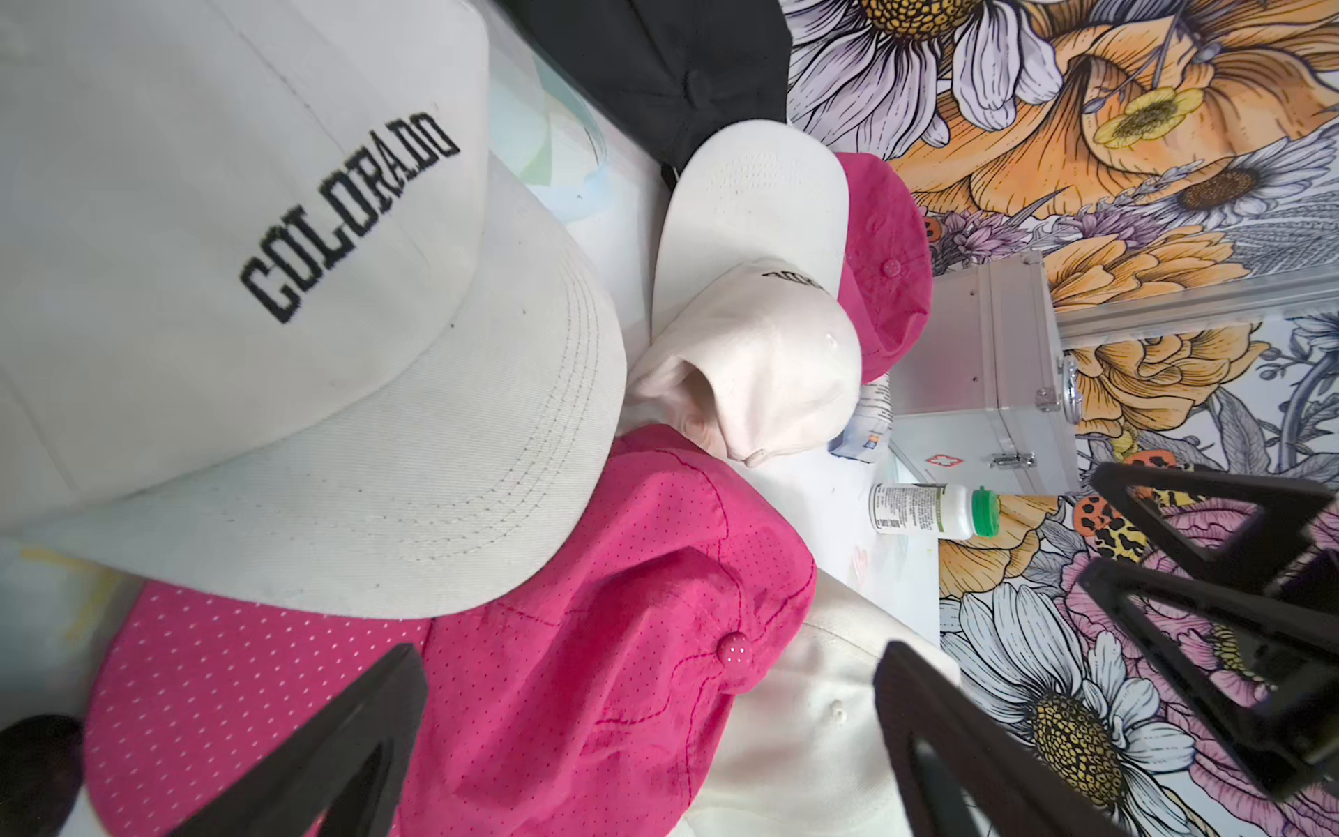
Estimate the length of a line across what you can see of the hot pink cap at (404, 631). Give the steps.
Real size ≈ 24.1 cm
Edge pixels: (121, 631), (797, 631)
Apparent size = 797 - 121 = 676 px
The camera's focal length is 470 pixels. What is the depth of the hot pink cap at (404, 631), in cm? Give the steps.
Depth = focal length · real size / apparent size = 470 · 24.1 / 676 = 16.8 cm
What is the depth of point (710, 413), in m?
0.250
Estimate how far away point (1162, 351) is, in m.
0.633
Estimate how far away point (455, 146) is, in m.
0.171
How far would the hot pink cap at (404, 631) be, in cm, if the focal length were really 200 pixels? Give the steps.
Depth = focal length · real size / apparent size = 200 · 24.1 / 676 = 7.1 cm
